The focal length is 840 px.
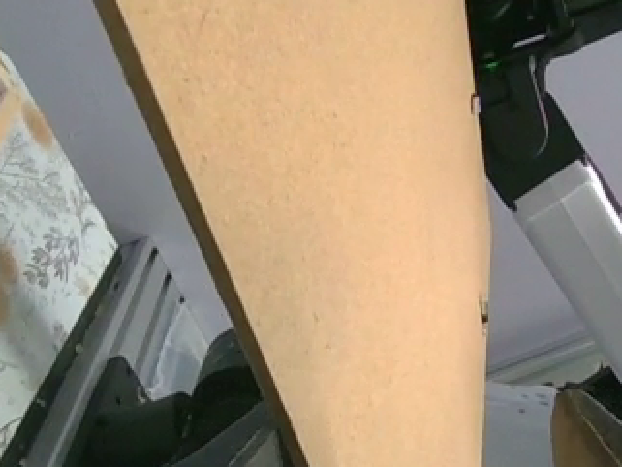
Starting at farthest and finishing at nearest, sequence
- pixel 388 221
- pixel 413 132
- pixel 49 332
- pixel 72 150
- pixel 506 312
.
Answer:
pixel 506 312 → pixel 72 150 → pixel 49 332 → pixel 413 132 → pixel 388 221

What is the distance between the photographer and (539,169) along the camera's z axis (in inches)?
18.93

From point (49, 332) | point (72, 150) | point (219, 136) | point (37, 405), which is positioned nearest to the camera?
point (219, 136)

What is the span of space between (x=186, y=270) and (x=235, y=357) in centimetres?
35.9

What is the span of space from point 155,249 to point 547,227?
1.588 feet

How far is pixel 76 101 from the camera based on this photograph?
815 millimetres

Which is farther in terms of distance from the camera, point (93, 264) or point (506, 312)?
point (506, 312)

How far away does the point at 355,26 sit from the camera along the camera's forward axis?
17.6 cm

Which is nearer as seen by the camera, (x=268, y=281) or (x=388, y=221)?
(x=268, y=281)

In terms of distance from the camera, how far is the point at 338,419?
14.2 centimetres

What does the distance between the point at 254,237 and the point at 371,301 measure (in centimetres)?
6.5

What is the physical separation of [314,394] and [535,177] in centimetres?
38.1

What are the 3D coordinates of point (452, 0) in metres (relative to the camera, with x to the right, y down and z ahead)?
(0.059, -0.095, 0.344)

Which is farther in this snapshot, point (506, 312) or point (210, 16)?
point (506, 312)

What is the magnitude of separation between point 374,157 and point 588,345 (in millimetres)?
805

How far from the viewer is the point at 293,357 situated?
0.401ft

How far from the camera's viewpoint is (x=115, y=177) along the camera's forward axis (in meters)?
0.847

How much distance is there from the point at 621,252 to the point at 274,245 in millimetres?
430

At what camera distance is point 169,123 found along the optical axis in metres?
0.090

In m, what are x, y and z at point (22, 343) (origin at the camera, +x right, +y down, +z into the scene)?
(-0.181, 0.072, 0.563)

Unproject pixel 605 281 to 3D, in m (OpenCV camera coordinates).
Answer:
(0.187, 0.030, 0.507)

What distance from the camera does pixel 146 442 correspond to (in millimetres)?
563

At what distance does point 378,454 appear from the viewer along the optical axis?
0.548 feet
